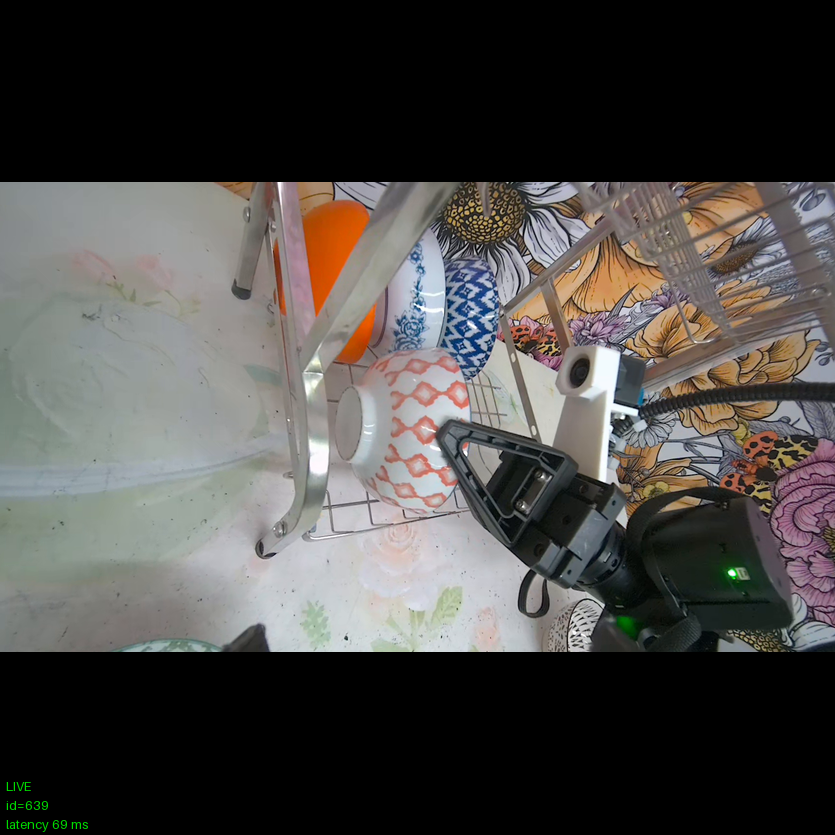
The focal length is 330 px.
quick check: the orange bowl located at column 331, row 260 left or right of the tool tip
Left.

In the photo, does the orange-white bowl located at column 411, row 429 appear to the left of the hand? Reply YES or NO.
YES.

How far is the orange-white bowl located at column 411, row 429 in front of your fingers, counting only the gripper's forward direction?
Around 120 mm.

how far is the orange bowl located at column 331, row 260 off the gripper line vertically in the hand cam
Up 99 mm.

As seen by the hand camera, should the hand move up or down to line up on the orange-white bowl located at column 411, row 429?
Up.

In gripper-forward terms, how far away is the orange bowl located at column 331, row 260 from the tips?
Around 195 mm.

